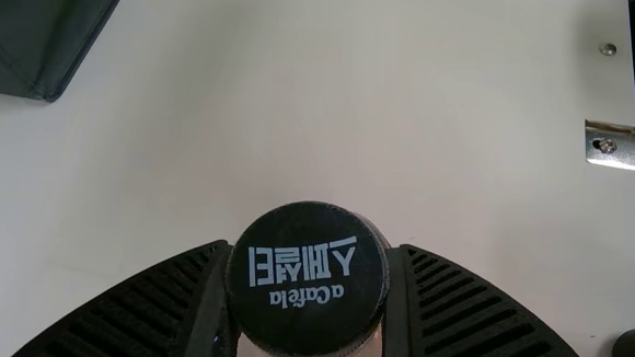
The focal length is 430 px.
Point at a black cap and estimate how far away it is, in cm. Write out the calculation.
Location: (307, 271)
Endpoints: (229, 262), (383, 301)
Apparent size = √((383 − 229)² + (301 − 262)²) = 159 px
Physical size ≈ 3.9 cm
Depth = focal length × physical size / apparent size = 430 × 3.9 / 159 = 10.5 cm
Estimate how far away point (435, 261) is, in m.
0.115
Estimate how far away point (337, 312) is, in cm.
10.0
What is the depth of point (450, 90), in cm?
34.4
